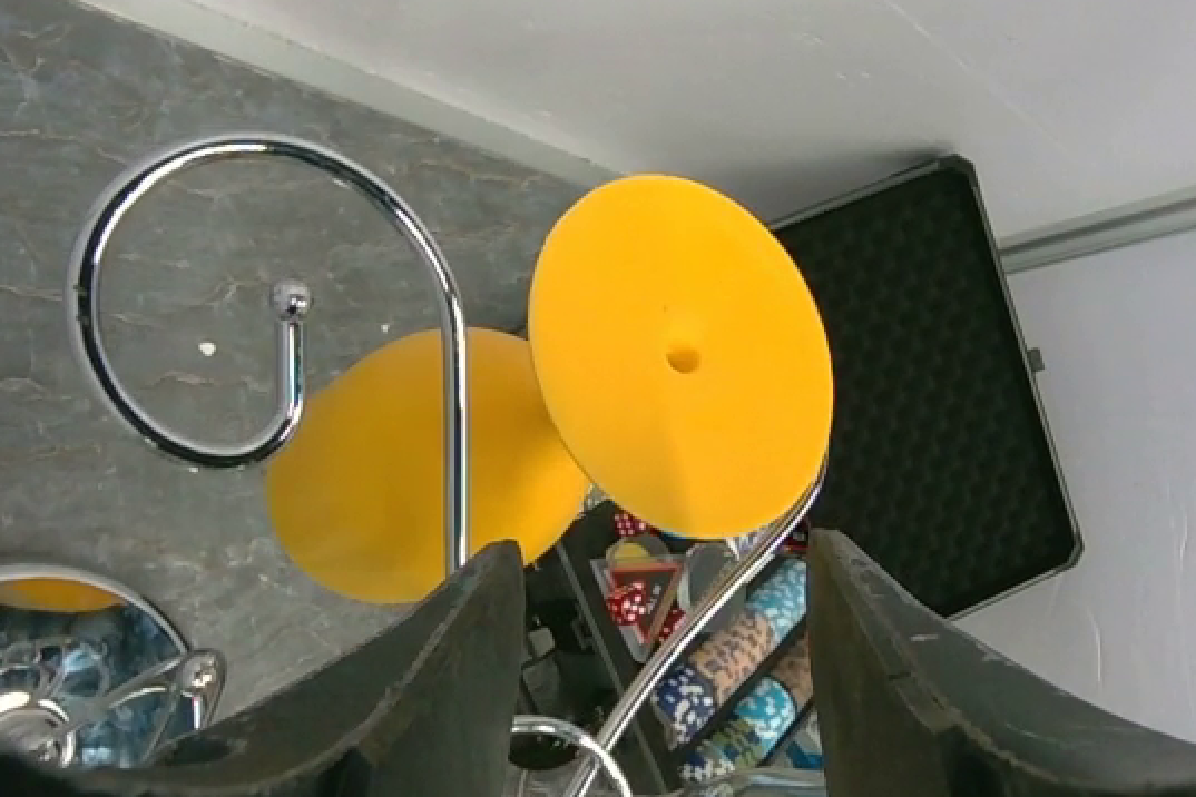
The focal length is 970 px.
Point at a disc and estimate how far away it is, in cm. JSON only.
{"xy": [678, 330], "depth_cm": 19.9}
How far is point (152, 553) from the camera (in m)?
0.42
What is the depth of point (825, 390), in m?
0.21
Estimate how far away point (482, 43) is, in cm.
53.9
